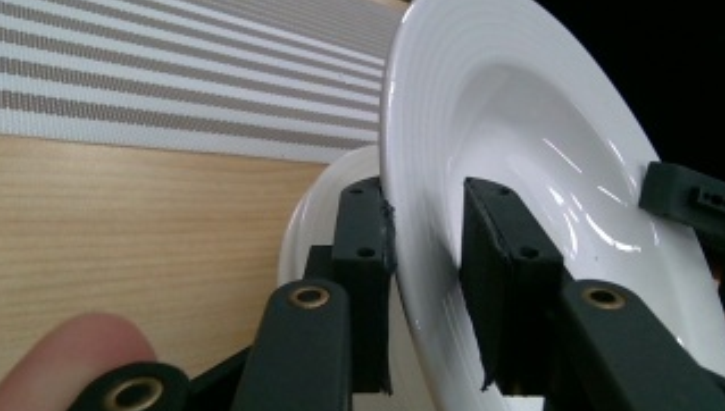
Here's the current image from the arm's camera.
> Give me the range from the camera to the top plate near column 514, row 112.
19.6 cm
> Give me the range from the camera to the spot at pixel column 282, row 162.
25.2 cm
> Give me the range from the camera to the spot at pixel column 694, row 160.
112.5 cm
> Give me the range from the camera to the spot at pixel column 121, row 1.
28.4 cm
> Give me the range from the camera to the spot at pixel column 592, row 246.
21.4 cm
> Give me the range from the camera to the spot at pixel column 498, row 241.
8.2 cm
